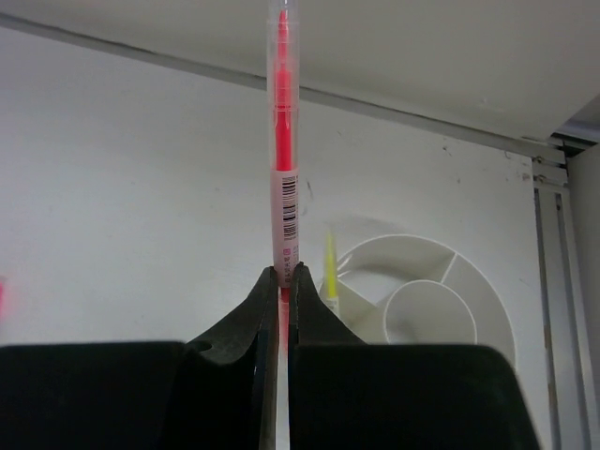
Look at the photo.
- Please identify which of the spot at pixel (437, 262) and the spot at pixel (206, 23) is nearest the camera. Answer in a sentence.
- The spot at pixel (437, 262) is closer.
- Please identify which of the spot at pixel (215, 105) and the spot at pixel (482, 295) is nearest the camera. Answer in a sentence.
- The spot at pixel (482, 295) is closer.
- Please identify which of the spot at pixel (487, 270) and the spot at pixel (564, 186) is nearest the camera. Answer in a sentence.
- The spot at pixel (487, 270) is closer.
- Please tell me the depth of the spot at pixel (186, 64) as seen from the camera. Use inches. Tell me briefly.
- Roughly 18.1 inches.
